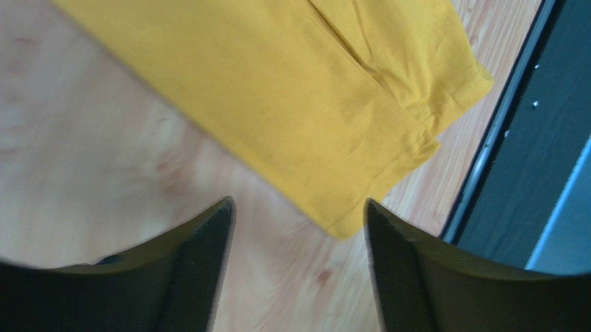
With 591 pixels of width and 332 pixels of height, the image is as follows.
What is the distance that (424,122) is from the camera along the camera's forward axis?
0.270 metres

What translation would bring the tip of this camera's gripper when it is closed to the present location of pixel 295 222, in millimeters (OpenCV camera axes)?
(-3, 28, 116)

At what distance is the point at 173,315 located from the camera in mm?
83

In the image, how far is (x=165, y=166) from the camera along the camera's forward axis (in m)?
0.224

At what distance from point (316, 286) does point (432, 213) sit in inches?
5.52

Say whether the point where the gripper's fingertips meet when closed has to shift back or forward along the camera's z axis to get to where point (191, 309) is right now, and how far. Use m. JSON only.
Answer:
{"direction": "back", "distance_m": 0.053}

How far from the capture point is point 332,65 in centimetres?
23.6

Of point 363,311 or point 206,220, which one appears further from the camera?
point 363,311

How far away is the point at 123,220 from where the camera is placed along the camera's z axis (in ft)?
0.736

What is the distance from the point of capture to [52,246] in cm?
21.5

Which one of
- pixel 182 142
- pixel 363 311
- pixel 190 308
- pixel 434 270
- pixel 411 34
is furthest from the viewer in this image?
pixel 363 311

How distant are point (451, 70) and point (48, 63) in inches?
11.88

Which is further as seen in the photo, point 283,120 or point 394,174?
point 394,174

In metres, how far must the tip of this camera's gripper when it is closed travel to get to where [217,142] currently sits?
0.109

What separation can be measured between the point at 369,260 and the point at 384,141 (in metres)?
0.122

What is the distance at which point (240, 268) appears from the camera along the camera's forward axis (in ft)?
0.857

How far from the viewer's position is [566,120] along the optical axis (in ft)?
1.063

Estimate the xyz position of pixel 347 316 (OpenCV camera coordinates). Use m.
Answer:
(0.050, 0.153, 0.310)

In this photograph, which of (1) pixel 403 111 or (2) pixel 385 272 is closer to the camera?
(2) pixel 385 272

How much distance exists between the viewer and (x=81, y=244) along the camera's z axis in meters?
0.220

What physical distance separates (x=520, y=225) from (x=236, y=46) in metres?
0.363

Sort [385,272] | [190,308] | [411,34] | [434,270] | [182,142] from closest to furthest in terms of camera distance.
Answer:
[434,270] → [190,308] → [385,272] → [182,142] → [411,34]

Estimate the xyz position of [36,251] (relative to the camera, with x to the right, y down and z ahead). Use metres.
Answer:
(-0.189, 0.060, 0.213)

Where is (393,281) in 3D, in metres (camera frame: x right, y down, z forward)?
(0.034, 0.040, 0.107)

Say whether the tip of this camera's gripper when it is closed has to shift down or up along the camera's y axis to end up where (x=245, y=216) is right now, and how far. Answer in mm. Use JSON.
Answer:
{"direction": "down", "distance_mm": 21}

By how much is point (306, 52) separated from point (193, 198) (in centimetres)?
14.3

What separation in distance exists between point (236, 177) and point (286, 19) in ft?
0.413
